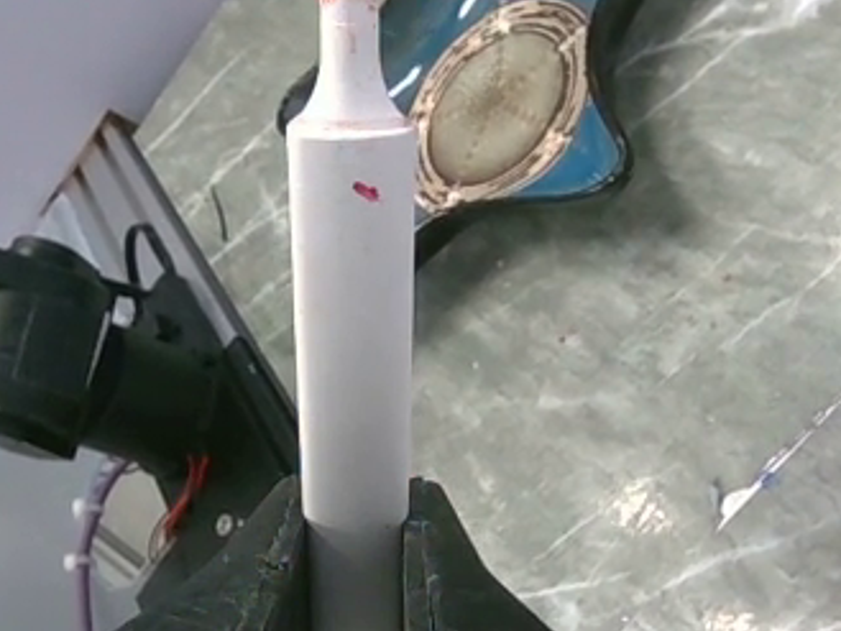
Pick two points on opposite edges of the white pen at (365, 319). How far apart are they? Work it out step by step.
Actual size ~ 1.3 cm
Edge pixels: (295, 319), (412, 319)
Size in the image = 412 - 295 = 117 px
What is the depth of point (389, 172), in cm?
10.0
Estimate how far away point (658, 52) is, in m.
0.396
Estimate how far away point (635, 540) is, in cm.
33.7
